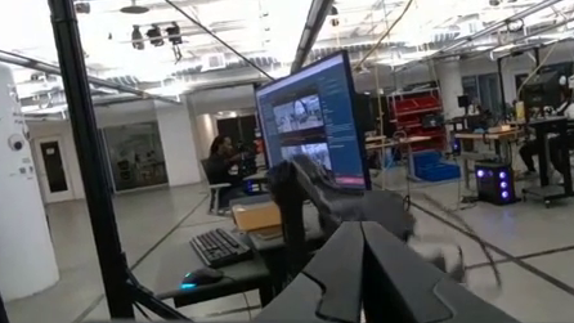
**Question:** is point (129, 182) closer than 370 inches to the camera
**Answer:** Yes.

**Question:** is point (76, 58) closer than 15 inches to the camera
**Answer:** No.

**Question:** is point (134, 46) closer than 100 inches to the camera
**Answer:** No.

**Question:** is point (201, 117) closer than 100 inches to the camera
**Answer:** No.

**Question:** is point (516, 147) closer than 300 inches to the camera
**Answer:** Yes.

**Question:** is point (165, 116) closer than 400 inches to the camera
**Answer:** Yes.

